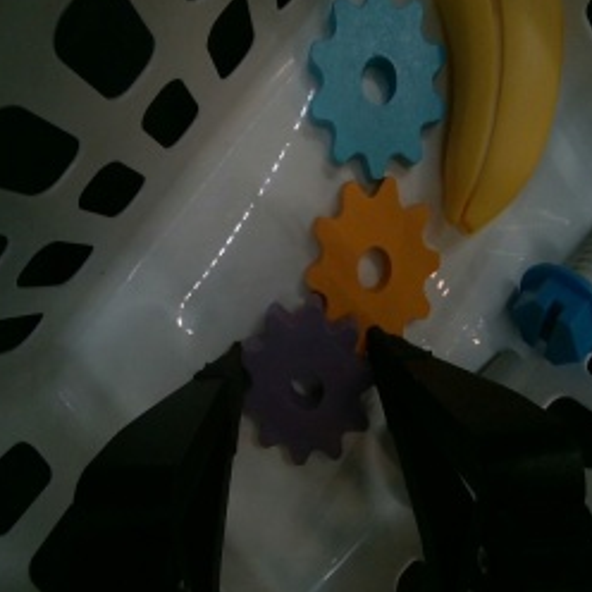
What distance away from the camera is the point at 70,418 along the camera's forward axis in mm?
153

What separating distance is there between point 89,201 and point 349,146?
9.0cm

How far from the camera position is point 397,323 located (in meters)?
0.15

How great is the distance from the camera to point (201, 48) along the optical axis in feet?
0.34

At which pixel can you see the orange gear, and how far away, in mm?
(368, 254), 152 mm

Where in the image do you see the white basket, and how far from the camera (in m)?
[99, 239], 0.127 m

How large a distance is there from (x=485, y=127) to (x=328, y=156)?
57 mm

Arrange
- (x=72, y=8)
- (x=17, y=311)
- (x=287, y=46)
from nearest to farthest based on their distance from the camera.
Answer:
(x=72, y=8) < (x=17, y=311) < (x=287, y=46)

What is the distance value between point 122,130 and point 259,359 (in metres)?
0.07

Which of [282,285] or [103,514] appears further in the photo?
[282,285]

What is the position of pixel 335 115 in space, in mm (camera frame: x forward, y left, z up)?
(142, -15, 51)

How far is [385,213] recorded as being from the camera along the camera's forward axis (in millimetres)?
144

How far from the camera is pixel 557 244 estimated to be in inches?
6.20

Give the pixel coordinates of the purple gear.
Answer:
(301, 380)

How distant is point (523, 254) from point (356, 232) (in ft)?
0.25

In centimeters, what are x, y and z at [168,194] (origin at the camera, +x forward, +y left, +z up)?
(14.3, 4.9, 2.9)

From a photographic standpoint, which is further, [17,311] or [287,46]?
[287,46]

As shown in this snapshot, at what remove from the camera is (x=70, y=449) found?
0.15 meters

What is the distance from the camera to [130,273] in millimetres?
151

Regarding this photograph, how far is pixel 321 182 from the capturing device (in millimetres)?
149
